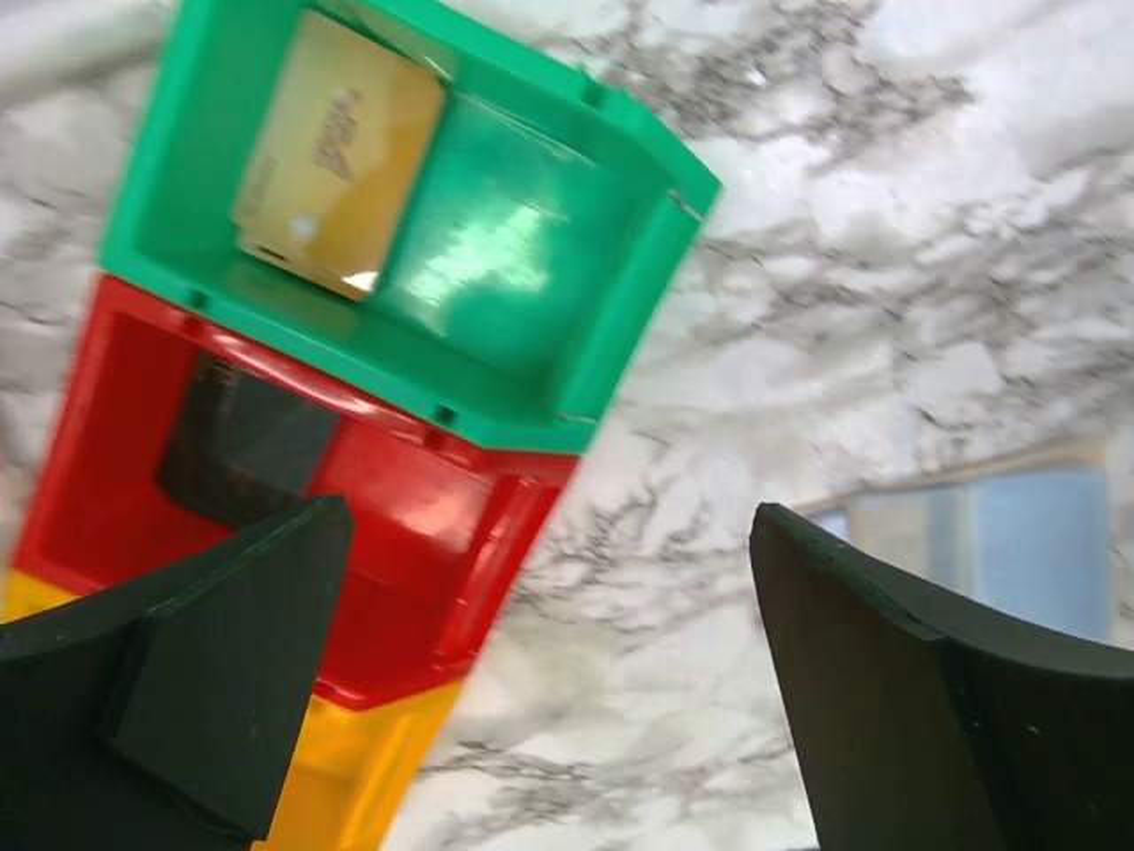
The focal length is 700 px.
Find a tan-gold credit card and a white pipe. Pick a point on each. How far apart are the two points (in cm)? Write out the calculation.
Tan-gold credit card: pixel (344, 140), depth ≈ 26.8 cm
White pipe: pixel (54, 39), depth ≈ 25.5 cm
Gap in the image plane ≈ 10.8 cm
Depth gap = 26.8 - 25.5 = 1.3 cm
Straight-line distance = √(gap in the image plane² + depth gap²) = √(10.8² + 1.3²) = 10.9 cm
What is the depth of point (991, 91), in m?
0.282
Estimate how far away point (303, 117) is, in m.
0.266
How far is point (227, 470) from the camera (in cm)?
31.2
